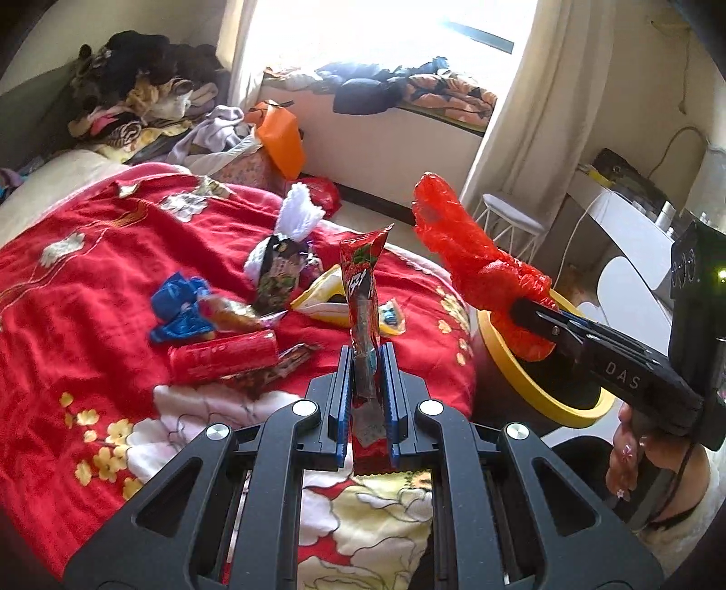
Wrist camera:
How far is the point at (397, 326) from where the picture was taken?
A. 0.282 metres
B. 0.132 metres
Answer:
A.
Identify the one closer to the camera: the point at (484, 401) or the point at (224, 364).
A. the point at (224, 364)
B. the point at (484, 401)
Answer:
A.
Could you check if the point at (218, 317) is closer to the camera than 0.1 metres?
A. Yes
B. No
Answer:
B.
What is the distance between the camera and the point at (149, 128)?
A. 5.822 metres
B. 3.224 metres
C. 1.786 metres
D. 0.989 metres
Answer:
D.
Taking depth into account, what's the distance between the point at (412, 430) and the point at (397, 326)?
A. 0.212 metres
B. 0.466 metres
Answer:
A.
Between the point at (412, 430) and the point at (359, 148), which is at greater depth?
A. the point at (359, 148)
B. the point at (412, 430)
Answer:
A.
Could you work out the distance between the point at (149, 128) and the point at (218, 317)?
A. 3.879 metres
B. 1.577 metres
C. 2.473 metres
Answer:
B.
